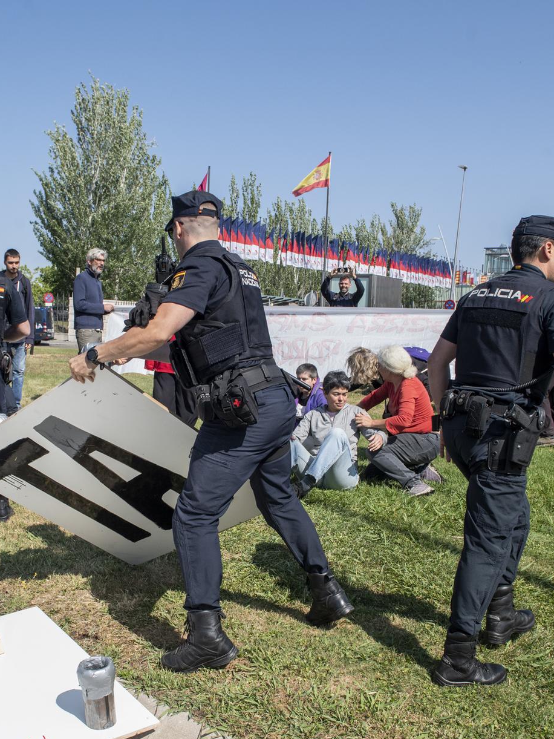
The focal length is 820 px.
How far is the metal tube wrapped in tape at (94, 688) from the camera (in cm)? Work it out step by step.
Opposite edges: (93, 656), (105, 729)
True size ≈ 27.5 cm
Apparent size = sqrt((105 - 93)^2 + (729 - 656)^2) = 74 px
Depth = focal length * true size / apparent size = 820 * 27.5 / 74 = 304.7 cm
